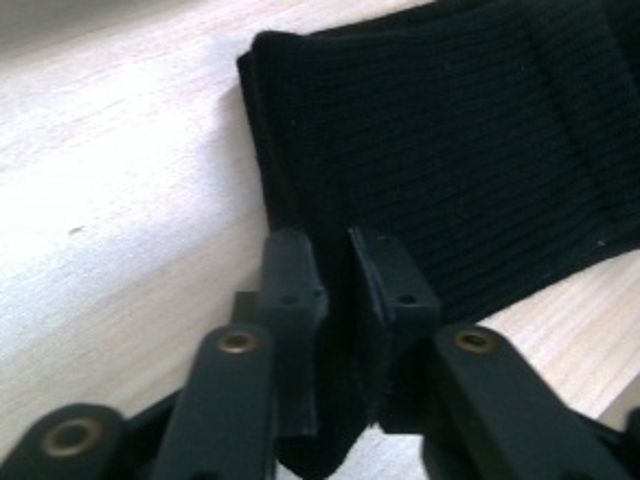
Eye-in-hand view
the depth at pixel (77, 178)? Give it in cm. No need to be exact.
10
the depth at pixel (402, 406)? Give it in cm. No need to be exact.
8
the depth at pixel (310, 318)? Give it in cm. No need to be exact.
7
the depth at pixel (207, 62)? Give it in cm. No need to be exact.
12
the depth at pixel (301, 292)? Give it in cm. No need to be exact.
8
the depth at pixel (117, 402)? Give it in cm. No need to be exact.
10
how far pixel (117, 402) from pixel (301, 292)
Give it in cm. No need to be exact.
6
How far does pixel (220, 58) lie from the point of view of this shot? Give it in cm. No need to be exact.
12
